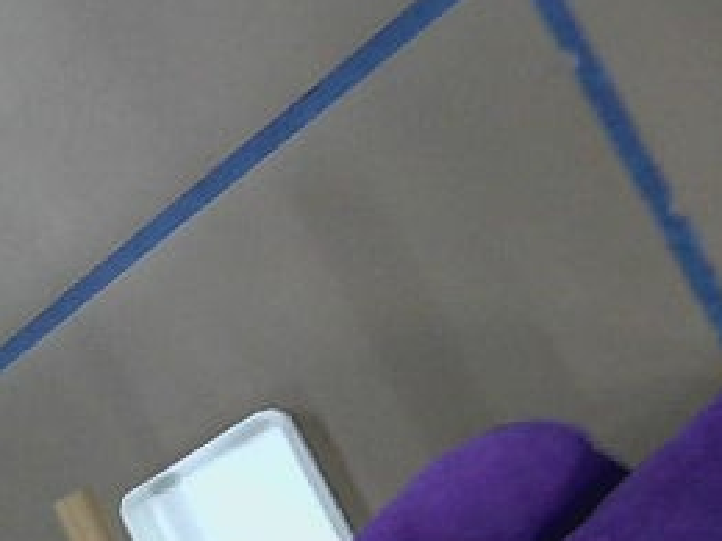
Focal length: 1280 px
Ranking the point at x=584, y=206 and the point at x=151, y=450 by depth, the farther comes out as the point at x=151, y=450.
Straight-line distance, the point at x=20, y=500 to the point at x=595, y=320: 33 centimeters.
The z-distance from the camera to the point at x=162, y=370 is 56 centimeters.
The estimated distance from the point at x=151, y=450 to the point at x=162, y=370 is 4 centimeters.
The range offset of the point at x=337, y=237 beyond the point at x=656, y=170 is 7 centimeters.
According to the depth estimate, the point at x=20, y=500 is 63 centimeters from the camera.
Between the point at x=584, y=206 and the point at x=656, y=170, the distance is 3 centimeters.
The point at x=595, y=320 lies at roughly 45 centimeters from the camera.
